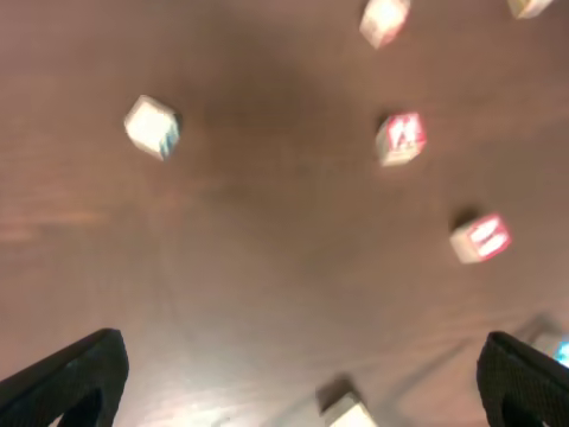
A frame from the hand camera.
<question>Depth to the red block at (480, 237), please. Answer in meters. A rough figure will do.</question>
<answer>about 0.33 meters</answer>
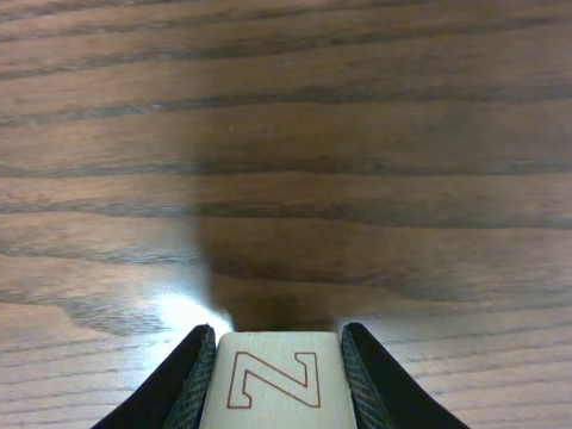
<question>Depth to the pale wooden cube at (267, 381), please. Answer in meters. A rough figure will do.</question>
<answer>about 0.08 meters</answer>
